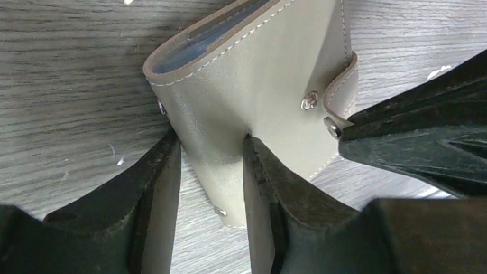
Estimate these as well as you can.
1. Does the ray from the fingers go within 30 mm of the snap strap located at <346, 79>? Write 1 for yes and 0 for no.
0
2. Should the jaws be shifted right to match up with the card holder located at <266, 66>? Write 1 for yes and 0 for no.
1
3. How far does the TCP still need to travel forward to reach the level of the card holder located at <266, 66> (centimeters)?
Still 1.0 cm.
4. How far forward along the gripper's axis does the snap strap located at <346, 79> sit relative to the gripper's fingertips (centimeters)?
Roughly 2.6 cm ahead of the tips.
